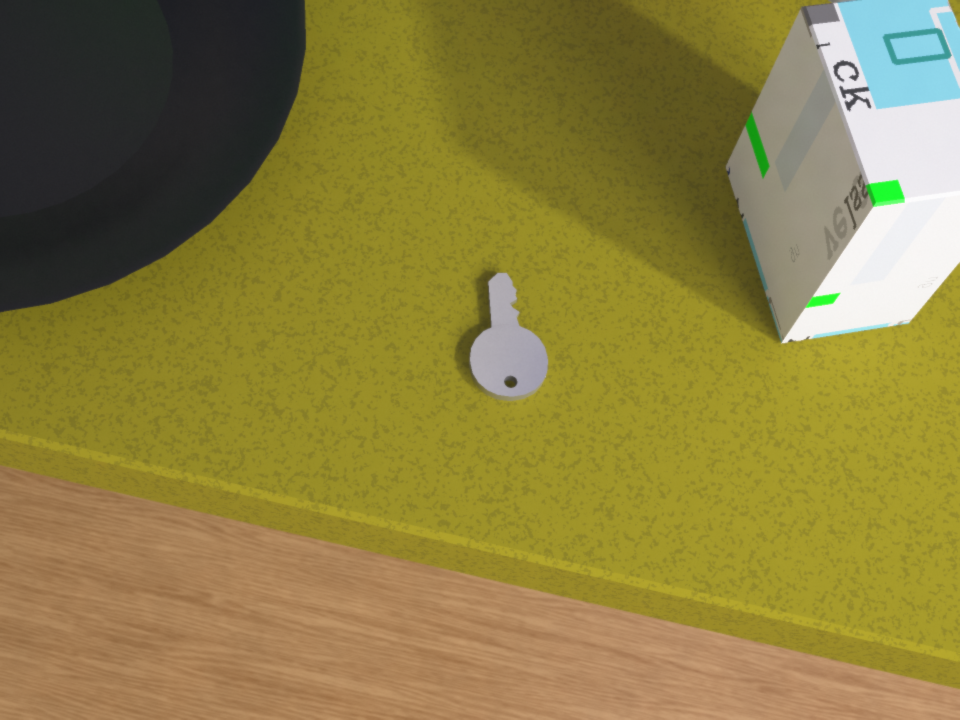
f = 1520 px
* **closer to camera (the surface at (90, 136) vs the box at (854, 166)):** the box at (854, 166)
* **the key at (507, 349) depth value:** 45.8 cm
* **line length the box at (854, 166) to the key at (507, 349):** 11.7 cm
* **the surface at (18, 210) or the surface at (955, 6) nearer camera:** the surface at (18, 210)
